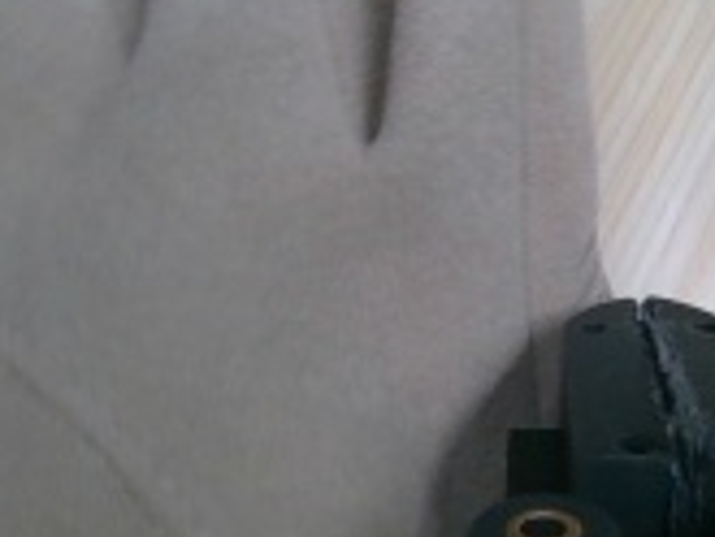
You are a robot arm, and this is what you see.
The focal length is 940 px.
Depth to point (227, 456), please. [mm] 96 mm.
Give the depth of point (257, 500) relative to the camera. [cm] 9 cm.
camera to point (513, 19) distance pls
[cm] 13 cm.
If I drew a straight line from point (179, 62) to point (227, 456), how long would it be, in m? 0.05 m.
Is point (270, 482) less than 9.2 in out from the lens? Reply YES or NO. YES.
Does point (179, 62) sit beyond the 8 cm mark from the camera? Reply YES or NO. YES.
